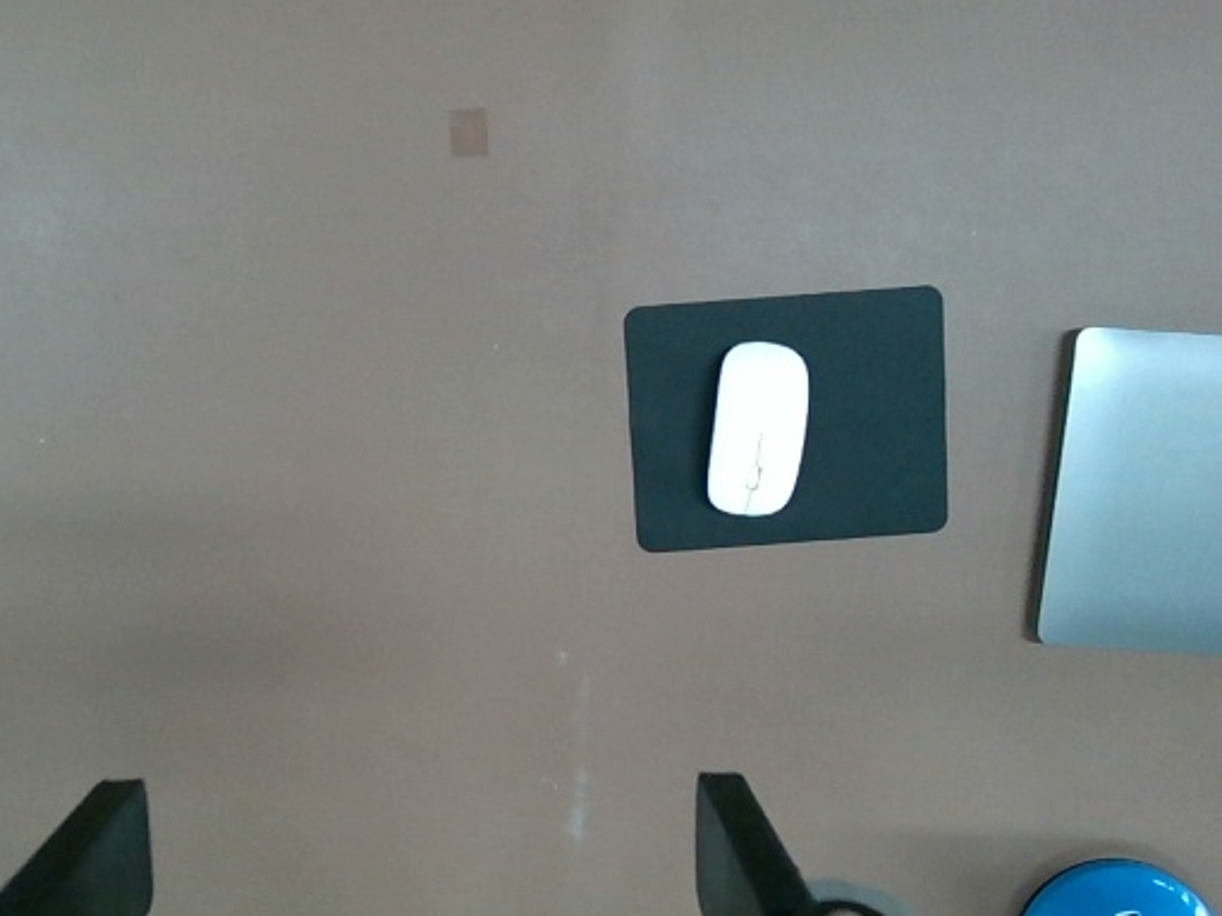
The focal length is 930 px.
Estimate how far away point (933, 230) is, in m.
0.59
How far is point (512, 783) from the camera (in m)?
0.64
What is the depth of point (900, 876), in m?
0.64
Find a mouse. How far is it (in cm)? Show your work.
Position in the image: (761, 426)
Edge pixels: (750, 514), (768, 343)
Apparent size = √((768 - 750)² + (514 - 343)²) = 172 px
Real size ≈ 11.0 cm
Distance from the camera = focal length · real size / apparent size = 930 · 11.0 / 172 = 59.5 cm
